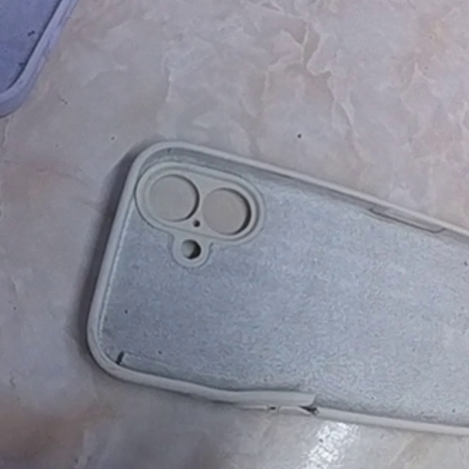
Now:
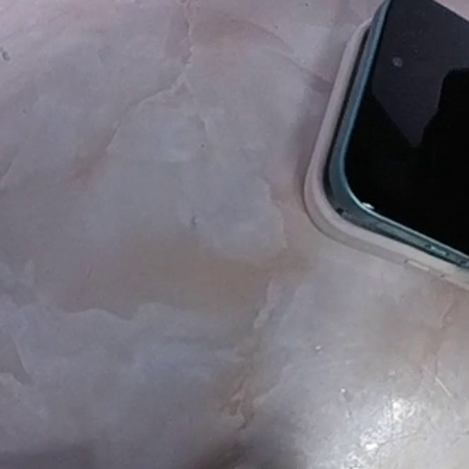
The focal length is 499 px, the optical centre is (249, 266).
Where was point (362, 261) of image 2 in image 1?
[170, 402]
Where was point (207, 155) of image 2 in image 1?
[19, 317]
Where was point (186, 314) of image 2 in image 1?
[16, 465]
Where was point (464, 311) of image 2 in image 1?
[280, 434]
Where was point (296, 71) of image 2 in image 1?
[100, 217]
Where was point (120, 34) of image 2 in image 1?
out of view
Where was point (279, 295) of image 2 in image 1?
[94, 442]
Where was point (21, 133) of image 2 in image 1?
out of view
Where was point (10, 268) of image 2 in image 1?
out of view
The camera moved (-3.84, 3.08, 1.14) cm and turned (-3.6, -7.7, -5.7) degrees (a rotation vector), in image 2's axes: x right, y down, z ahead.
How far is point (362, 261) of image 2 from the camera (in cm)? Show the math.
Match in image 1: (170, 402)
Lens distortion: small
With the camera's turn undone = (170, 402) rotated by (3.6, 7.7, 5.7) degrees = (227, 362)
Shift in x = 227 - 362 = -135 px
Pixels from centre = 227 - 249 = -22 px
Depth = (focal length * move right - pixels from centre * move ahead) / shift = (499 * (-3.84) - (-22) * 1.14) / (-135) = (-1916.16 - (-25.08)) / (-135) = -1891.08 / (-135) = 14.0 cm
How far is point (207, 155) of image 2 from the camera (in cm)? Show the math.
Match in image 1: (19, 317)
Lens distortion: too large to triangulate
Depth by eye: about 13.4 cm
